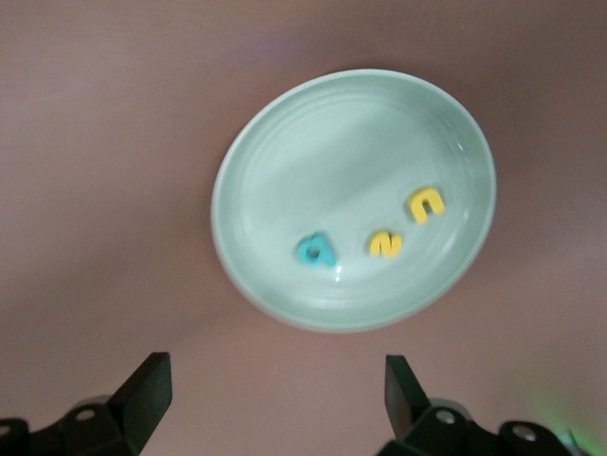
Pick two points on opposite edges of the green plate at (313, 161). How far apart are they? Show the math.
Real span: about 20.0 cm
Opposite edges: (239, 288), (468, 112)
Span in the image = sqrt((468 - 239)^2 + (288 - 112)^2) = 289 px
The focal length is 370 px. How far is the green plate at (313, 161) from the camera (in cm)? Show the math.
Distance = focal length * real span / span in the image = 370 * 20.0 / 289 = 25.6 cm
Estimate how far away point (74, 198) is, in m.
0.266
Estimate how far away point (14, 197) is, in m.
0.263
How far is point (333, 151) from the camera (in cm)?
25.8
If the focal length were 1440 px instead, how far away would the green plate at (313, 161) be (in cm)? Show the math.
Distance = focal length * real span / span in the image = 1440 * 20.0 / 289 = 99.7 cm
